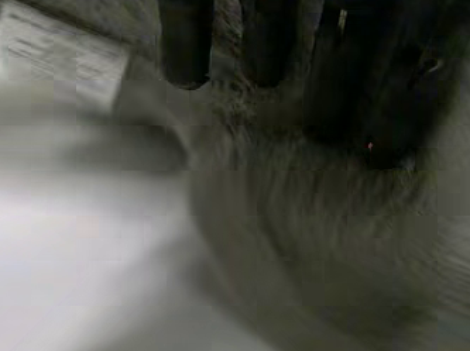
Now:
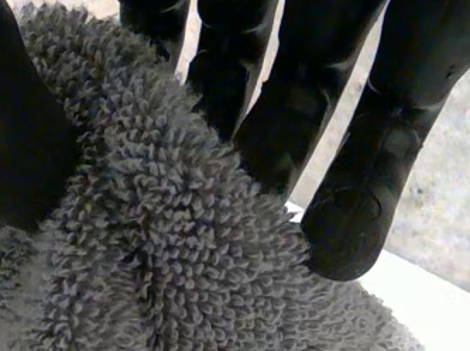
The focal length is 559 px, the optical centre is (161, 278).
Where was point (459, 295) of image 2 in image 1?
out of view
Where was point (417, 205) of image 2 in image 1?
out of view
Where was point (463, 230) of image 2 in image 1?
out of view
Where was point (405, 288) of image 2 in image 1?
out of view
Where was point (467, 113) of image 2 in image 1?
out of view
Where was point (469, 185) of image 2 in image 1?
out of view
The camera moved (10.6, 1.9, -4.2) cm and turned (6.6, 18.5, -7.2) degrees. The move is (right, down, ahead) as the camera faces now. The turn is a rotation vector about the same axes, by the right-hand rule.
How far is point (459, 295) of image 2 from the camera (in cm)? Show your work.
Same point in image 1: out of view, so can't triangulate
Depth by eye ≈ 60.1 cm
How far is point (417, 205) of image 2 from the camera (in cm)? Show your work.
Same point in image 1: out of view, so can't triangulate
Depth by eye ≈ 63.0 cm
